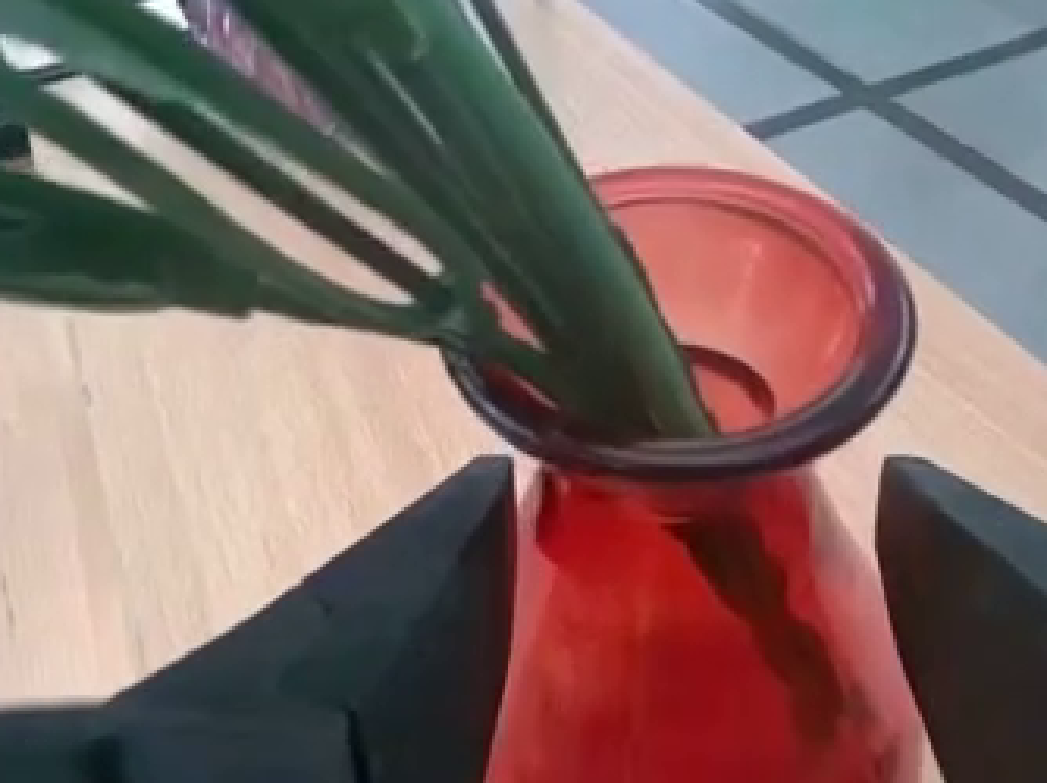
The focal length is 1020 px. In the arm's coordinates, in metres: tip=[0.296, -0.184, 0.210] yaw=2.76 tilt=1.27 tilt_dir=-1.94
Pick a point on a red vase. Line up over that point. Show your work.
Red vase: at (697, 590)
Where the gripper would land: (704, 526)
Error right in the image ≈ -0.001 m
Error up in the image ≈ -0.007 m
Image right, in the arm's axes = (cos(yaw), sin(yaw)) = (cos(2.76), sin(2.76)) = (-0.928, 0.372)
Image up, in the arm's axes = (-sin(yaw), cos(yaw)) = (-0.372, -0.928)
Move = error right × image right + error up × image up = -0.001 × (-0.928, 0.372) + (-0.007) × (-0.372, -0.928) = (0.004, 0.006) m
New position = tip + move = (0.296, -0.184) + (0.004, 0.006) = (0.300, -0.178) m
Length of the move = √(0.004² + 0.006²) = 0.007 m
Already lined up (within 0.02 m)? 0.007 < 0.02, so yes
